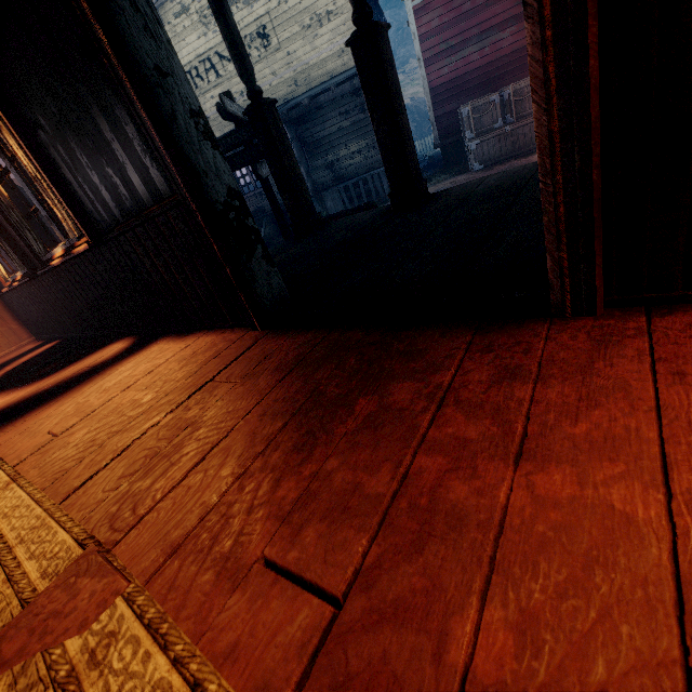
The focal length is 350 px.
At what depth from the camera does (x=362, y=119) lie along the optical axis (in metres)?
12.7

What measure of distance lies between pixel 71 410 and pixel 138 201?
4.46 feet

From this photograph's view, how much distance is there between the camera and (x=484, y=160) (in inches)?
409

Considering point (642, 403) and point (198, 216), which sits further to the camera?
point (198, 216)

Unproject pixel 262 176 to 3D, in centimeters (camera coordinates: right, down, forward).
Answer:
(-152, -306, 626)

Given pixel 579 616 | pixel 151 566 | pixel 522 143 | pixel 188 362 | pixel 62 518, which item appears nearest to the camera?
pixel 579 616

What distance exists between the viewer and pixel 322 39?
11.8 meters

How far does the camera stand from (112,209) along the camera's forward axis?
7.84ft

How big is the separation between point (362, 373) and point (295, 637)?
32.0 inches

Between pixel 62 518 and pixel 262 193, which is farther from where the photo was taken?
pixel 262 193

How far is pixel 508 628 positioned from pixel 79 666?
839 mm

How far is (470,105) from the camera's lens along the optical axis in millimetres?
9844

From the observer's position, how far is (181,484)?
1125 millimetres

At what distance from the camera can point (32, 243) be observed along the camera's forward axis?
11.1 feet

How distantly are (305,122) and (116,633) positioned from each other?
1543cm

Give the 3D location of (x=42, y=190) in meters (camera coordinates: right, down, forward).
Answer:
(-2.33, -1.19, 2.66)

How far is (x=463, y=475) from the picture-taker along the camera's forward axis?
2.59 feet

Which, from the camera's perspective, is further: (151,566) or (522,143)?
(522,143)

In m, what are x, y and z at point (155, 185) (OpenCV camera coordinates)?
(-1.11, -0.93, 2.01)

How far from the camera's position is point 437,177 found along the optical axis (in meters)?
11.9

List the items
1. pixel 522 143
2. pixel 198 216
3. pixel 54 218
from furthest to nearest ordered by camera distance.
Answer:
1. pixel 522 143
2. pixel 54 218
3. pixel 198 216

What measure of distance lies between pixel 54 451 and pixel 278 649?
1.70m

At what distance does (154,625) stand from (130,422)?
46.0 inches
